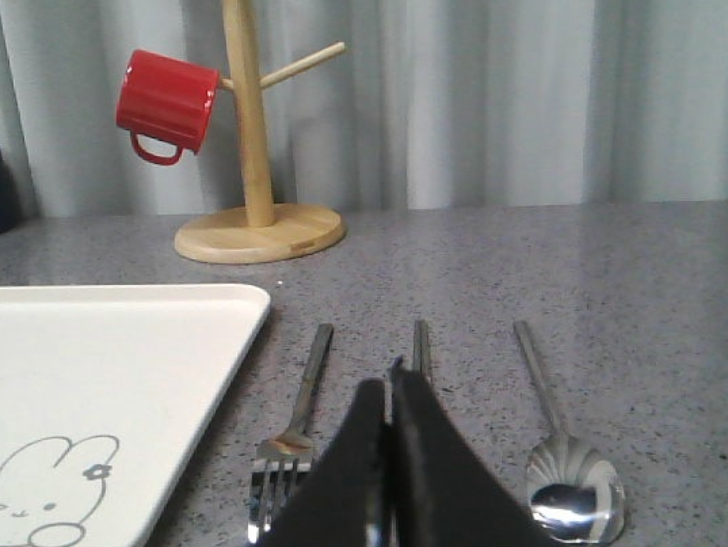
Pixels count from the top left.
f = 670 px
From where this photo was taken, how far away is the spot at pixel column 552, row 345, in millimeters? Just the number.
386
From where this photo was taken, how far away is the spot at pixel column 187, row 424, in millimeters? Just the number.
327
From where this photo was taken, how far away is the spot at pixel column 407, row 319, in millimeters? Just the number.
426
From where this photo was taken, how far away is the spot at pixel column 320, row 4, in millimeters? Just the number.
612
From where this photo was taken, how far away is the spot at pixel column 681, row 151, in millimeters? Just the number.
648
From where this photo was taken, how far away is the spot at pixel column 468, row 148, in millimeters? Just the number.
659
